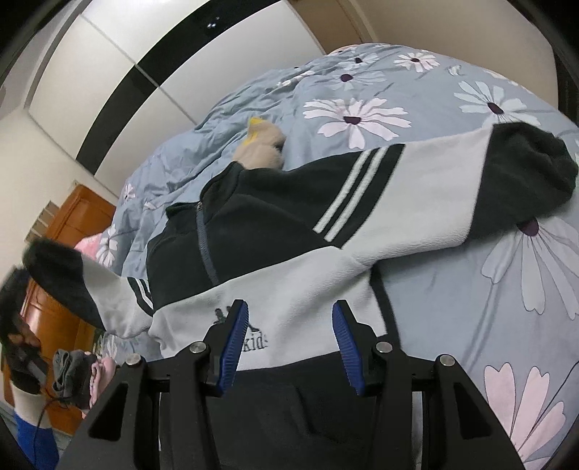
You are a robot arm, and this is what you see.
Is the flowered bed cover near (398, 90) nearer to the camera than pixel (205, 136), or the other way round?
flowered bed cover near (398, 90)
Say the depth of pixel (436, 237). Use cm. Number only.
18.6
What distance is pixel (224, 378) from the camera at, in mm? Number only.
67
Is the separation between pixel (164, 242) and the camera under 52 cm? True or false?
true
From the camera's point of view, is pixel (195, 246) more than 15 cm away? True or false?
true
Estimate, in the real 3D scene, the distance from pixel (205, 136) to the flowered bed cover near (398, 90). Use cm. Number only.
63.4
